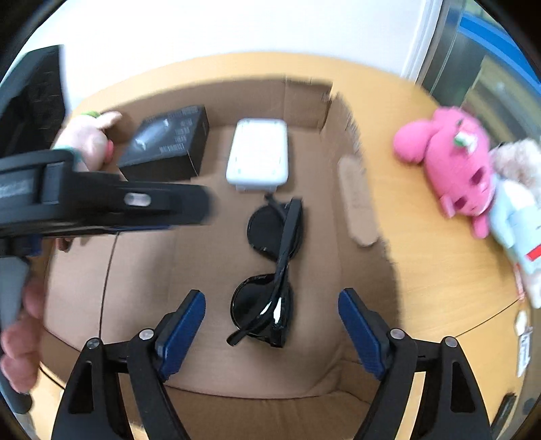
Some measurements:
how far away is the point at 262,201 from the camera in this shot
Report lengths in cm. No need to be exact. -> 23
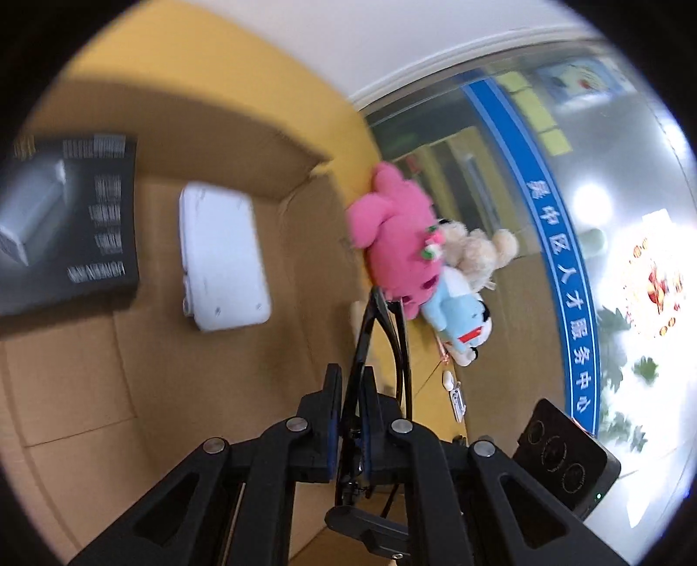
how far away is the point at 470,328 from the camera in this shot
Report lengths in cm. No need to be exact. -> 46
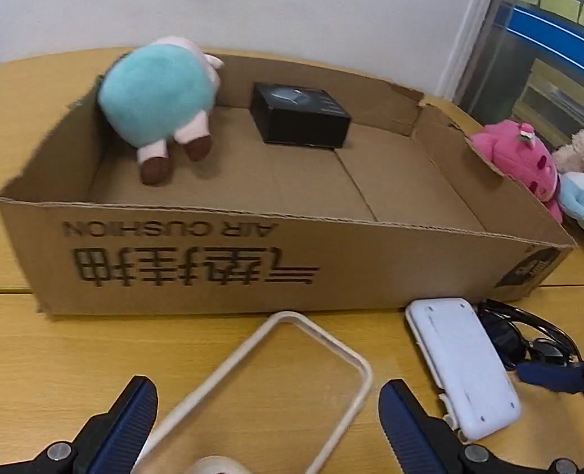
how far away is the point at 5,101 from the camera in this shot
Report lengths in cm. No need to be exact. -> 40
